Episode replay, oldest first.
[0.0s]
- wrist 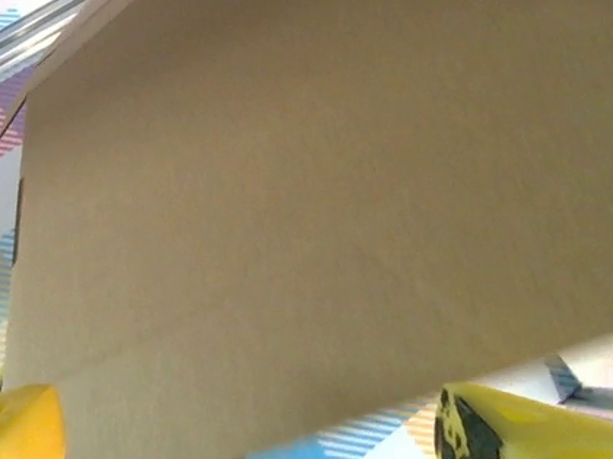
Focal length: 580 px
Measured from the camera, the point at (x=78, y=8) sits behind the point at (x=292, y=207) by 21 inches.
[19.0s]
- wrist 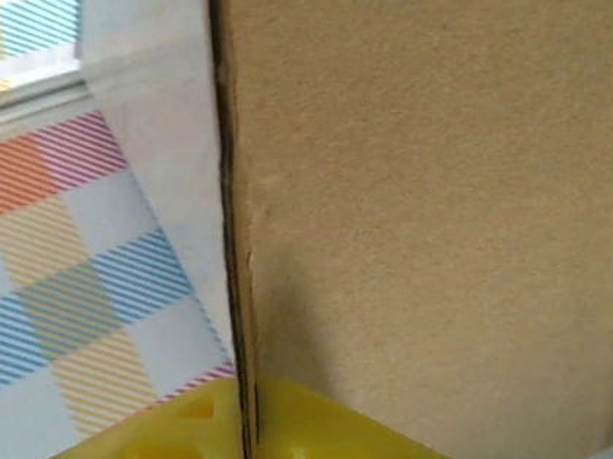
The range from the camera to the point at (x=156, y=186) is 22 inches.
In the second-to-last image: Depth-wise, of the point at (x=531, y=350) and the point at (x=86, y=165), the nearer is the point at (x=531, y=350).
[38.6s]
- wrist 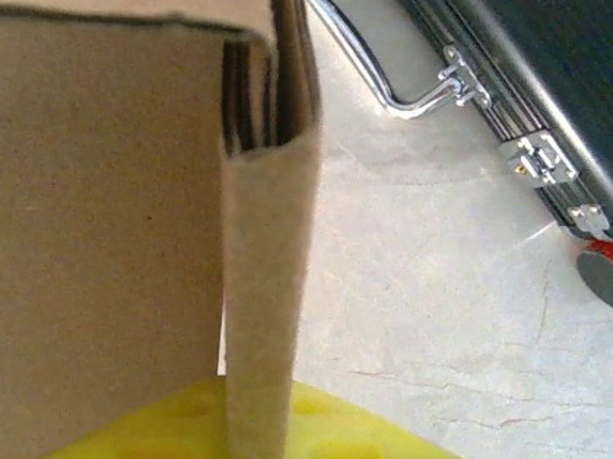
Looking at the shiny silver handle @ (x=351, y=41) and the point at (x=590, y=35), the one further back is the shiny silver handle @ (x=351, y=41).
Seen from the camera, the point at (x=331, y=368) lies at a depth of 11 inches.
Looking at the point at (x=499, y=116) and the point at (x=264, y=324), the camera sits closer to the point at (x=264, y=324).
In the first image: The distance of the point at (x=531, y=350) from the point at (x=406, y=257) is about 1 inch.
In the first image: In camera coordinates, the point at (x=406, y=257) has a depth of 5 inches.
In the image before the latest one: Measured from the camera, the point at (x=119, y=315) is 25 inches away.
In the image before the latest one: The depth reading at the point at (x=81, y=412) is 23 inches.
